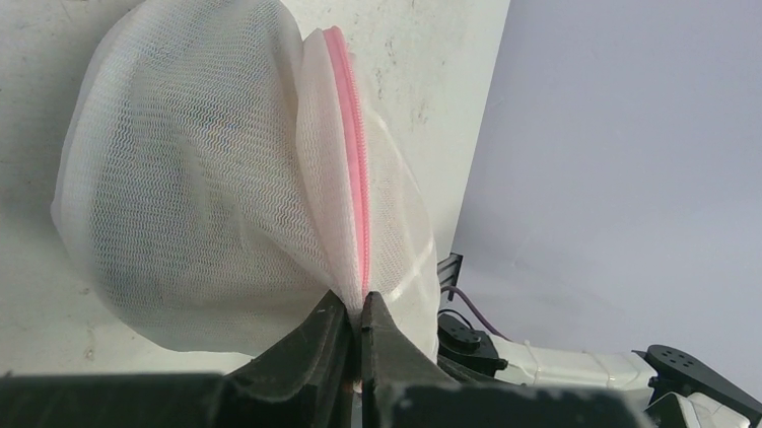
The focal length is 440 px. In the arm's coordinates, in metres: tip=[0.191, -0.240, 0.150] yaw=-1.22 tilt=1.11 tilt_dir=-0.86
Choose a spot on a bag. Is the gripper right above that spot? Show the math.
Bag: pixel (238, 207)
Spot straight below the gripper: (98, 208)
Offset right in the picture ≈ -0.007 m (as if seen from straight overhead; perspective puts the point's pixel right of the landing spot)
Offset up in the picture ≈ 0.028 m
Picture right, in the arm's axes = (cos(yaw), sin(yaw)) = (cos(-1.22), sin(-1.22)) = (0.344, -0.939)
Picture up, in the arm's axes = (-sin(yaw), cos(yaw)) = (0.939, 0.344)
Move = offset right × picture right + offset up × picture up = -0.007 × (0.344, -0.939) + 0.028 × (0.939, 0.344) = (0.024, 0.016) m
Goal = tip + move = (0.191, -0.240) + (0.024, 0.016) = (0.215, -0.224) m
Length of the move = √(0.024² + 0.016²) = 0.029 m
Lined up (within 0.02 m)? 0.029 ≥ 0.02, so no
